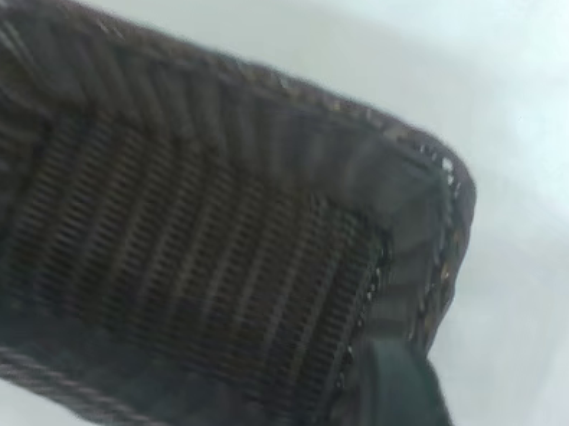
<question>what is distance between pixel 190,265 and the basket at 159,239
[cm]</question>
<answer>2.5 cm.</answer>
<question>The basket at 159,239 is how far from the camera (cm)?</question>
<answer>52.8 cm.</answer>
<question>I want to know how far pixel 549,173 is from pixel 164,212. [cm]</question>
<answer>22.4 cm.</answer>
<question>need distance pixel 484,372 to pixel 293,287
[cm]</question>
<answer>11.7 cm.</answer>
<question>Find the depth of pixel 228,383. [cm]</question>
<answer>51.2 cm.</answer>
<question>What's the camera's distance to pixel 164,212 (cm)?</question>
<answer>52.9 cm.</answer>
